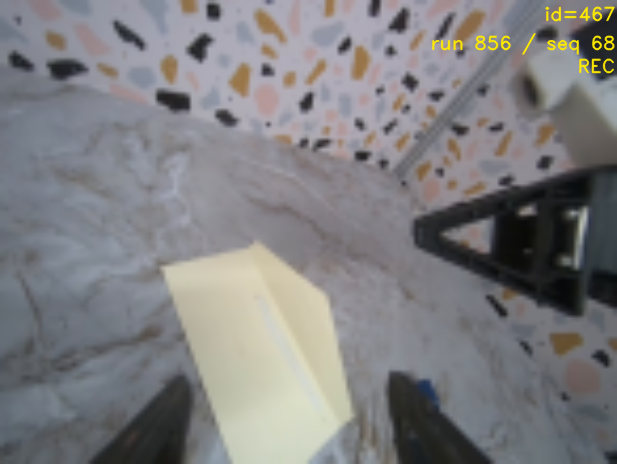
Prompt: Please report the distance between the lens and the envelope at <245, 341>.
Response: 10.5 inches

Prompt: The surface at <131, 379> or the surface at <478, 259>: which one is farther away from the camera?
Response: the surface at <131, 379>

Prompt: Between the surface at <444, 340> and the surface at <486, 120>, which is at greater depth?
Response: the surface at <486, 120>

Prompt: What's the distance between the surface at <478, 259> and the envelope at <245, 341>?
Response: 8.6 inches

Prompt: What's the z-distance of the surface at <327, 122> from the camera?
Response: 25.1 inches

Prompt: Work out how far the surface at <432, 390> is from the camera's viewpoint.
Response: 12.8 inches

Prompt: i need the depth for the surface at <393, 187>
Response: 29.3 inches

